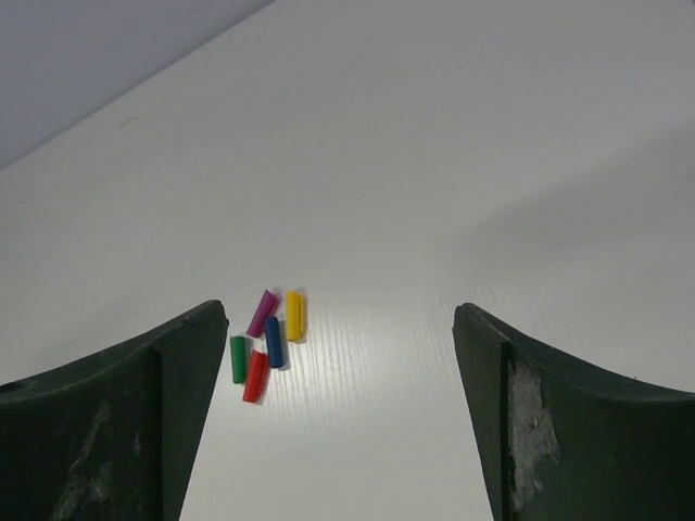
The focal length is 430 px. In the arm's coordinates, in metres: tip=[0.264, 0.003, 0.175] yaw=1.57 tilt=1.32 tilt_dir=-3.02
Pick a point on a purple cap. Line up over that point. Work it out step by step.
Purple cap: at (268, 303)
Going straight down, the gripper lands at: (457, 373)
Gap right in the picture ~ -0.156 m
Gap up in the picture ~ 0.067 m
Picture right, in the arm's axes = (cos(yaw), sin(yaw)) = (cos(1.57), sin(1.57)) = (0.001, 1.000)
Picture up, in the arm's axes = (-sin(yaw), cos(yaw)) = (-1.000, 0.001)
Move = gap right * picture right + gap up * picture up = -0.156 * (0.001, 1.000) + 0.067 * (-1.000, 0.001) = (-0.067, -0.156) m
Target = tip + move = (0.264, 0.003) + (-0.067, -0.156) = (0.197, -0.153) m
Length of the move = sqrt((-0.067)**2 + (-0.156)**2) = 0.170 m
Lined up already (within 0.02 m)? 0.170 >= 0.02, so no
